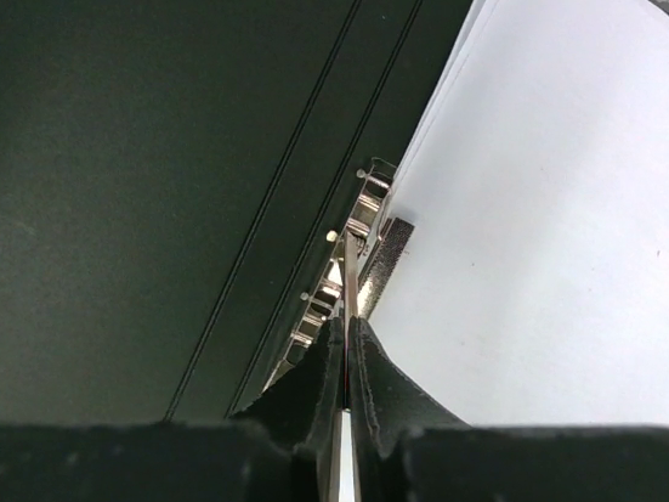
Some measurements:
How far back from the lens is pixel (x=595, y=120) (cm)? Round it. The camera is 20 cm from pixel (x=595, y=120).
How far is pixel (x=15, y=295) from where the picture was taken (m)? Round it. Around 0.18 m.
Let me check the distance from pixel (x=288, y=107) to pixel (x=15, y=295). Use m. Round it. 0.11 m or so.
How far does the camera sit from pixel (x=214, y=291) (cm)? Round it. 19 cm or so.
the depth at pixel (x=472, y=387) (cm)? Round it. Depth: 21 cm.
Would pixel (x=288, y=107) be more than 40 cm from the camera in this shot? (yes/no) no
